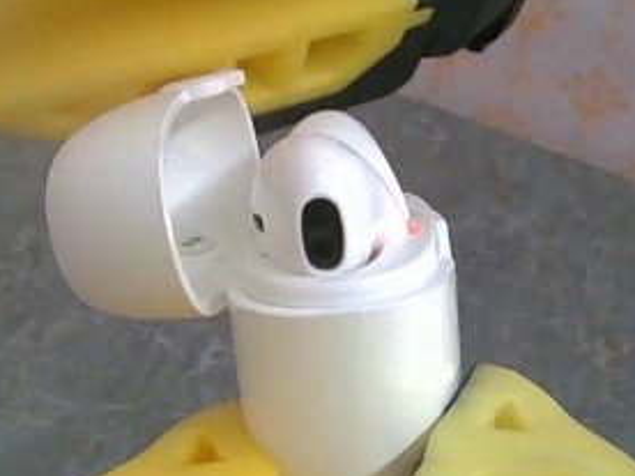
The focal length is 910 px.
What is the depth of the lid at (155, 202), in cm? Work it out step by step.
Physical span ≈ 1.9 cm
Opposite edges: (139, 100), (174, 315)
Span in the image = √((174 - 139)² + (315 - 100)²) = 218 px
Depth = focal length × physical span / span in the image = 910 × 1.9 / 218 = 7.9 cm
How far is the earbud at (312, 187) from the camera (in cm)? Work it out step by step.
Physical span ≈ 1.3 cm
Opposite edges: (282, 141), (365, 265)
Span in the image = √((365 - 282)² + (265 - 141)²) = 149 px
Depth = focal length × physical span / span in the image = 910 × 1.3 / 149 = 7.9 cm
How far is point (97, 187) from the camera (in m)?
0.08
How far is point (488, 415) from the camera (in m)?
0.08
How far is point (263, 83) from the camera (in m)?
0.12
